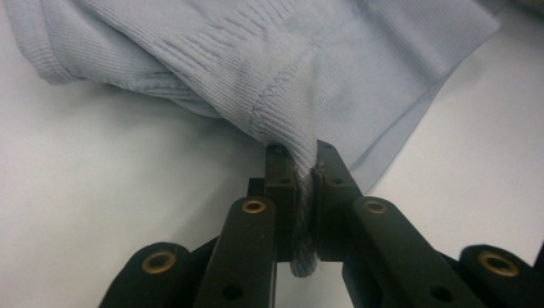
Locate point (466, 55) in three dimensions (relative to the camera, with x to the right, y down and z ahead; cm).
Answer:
(10.5, -5.3, 15.0)

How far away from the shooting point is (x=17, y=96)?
13.5 cm

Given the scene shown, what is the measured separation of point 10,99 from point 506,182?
9.83 inches

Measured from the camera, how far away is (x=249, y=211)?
0.070 meters

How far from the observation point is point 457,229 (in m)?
0.130

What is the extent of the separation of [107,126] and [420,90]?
0.537ft

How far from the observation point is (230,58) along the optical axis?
109mm

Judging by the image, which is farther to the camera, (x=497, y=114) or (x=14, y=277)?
(x=497, y=114)

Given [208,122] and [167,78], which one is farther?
[208,122]

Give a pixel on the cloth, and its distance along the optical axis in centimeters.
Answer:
(282, 121), 9.8 centimeters

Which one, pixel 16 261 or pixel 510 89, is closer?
pixel 16 261

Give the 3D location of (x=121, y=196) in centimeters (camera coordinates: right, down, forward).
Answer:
(-6.6, 1.9, 12.2)

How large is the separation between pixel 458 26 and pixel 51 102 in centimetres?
21.2

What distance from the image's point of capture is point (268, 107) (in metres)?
0.099

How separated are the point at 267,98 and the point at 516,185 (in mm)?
138

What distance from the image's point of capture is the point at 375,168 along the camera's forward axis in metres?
0.131

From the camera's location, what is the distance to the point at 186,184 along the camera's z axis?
126 mm

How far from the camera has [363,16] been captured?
15.7 cm
